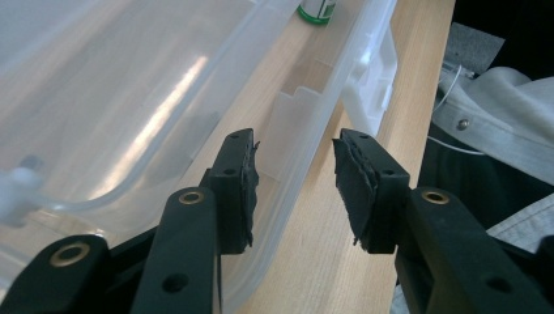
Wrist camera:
Q: how far away is the surface at [448, 88] from the surface at [126, 106]
I need it in centimetres. No need to be exact.
A: 29 cm
Q: From the viewpoint of this shot, is the surface at [140, 93] under 40 cm away?
A: yes
Q: Tell me: the surface at [126, 106] or the surface at [450, 298], which is nearer the camera?
A: the surface at [450, 298]
Q: Give me the range from the camera to the surface at [427, 122]. I need it in centimetres. No need to be exact.
A: 25 cm
Q: I want to know how far the surface at [448, 88] is from the camera. I need it in centimetres. No need to be exact.
A: 28 cm
Q: Estimate the extra distance from the camera to the surface at [512, 50] compared with the surface at [401, 162]. I need it in centimetres. No need to be exact.
A: 15 cm
